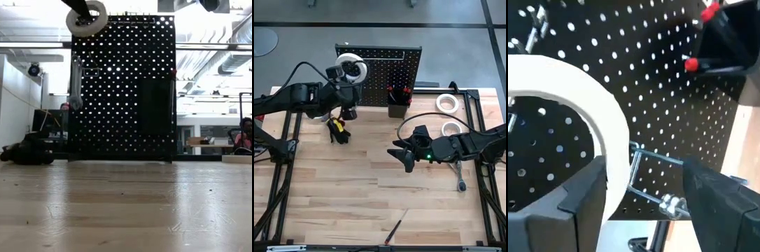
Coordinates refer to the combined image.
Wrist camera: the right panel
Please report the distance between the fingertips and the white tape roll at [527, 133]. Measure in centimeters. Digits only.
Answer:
10.0
